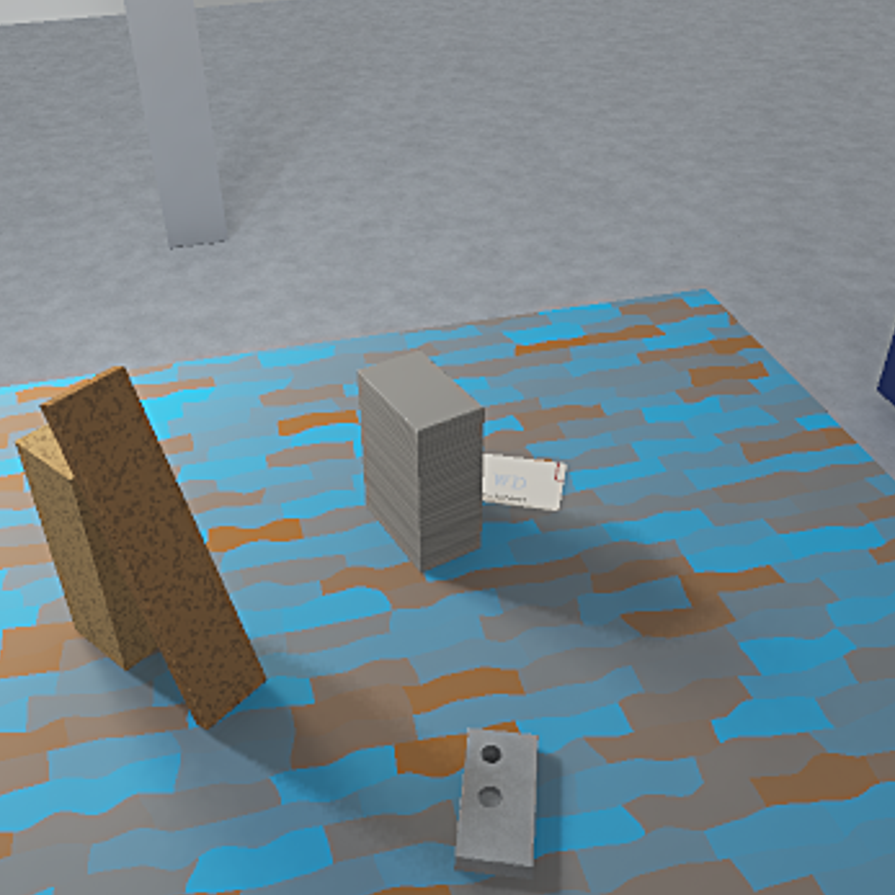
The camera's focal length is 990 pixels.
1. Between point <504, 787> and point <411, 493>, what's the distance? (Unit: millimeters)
187
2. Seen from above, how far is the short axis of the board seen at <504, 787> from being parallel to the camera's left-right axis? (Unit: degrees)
6
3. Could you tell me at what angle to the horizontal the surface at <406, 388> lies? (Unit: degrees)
0
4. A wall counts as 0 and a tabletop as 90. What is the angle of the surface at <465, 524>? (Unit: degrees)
0
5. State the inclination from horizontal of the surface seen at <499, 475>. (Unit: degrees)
0
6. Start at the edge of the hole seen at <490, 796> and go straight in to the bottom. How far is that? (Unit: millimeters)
5
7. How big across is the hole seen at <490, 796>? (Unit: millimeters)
12
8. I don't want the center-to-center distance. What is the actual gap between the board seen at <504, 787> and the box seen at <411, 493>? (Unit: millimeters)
131
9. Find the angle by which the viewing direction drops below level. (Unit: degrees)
38
